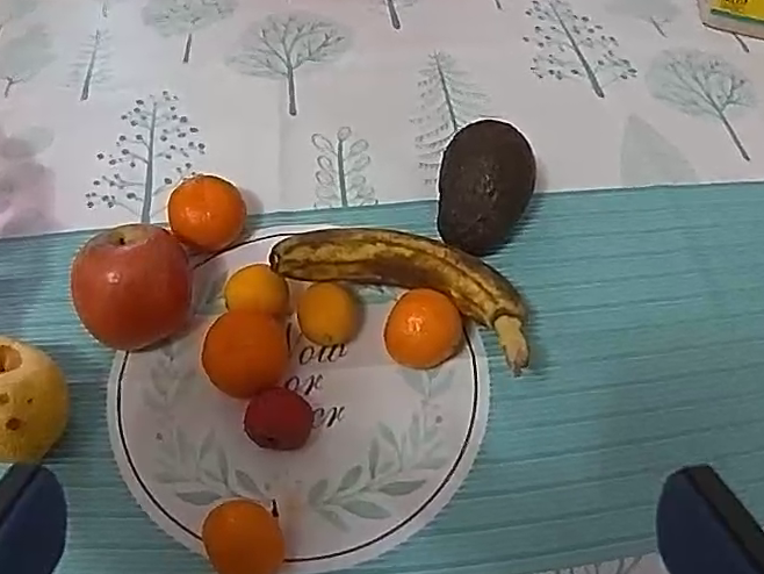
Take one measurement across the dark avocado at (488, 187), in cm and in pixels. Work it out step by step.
True size ≈ 5.3 cm
Edge pixels: (439, 185), (533, 189)
Size in pixels = √((533 - 439)² + (189 - 185)²) = 94 px
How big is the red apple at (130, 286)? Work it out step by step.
True size ≈ 6.6 cm
Edge pixels: (122, 226), (139, 349)
Size in pixels = √((139 - 122)² + (349 - 226)²) = 124 px
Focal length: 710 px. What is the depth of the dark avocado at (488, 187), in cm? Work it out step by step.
Depth = focal length · true size / size in pixels = 710 · 5.3 / 94 = 40.0 cm
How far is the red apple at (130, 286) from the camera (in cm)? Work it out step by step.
Depth = focal length · true size / size in pixels = 710 · 6.6 / 124 = 37.8 cm
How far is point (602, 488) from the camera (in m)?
0.33
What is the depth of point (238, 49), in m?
0.53
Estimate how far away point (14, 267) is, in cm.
41.9
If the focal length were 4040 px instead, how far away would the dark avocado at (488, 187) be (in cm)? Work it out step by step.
Depth = focal length · true size / size in pixels = 4040 · 5.3 / 94 = 227.8 cm
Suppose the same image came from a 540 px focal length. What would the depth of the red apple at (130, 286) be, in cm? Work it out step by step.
Depth = focal length · true size / size in pixels = 540 · 6.6 / 124 = 28.7 cm
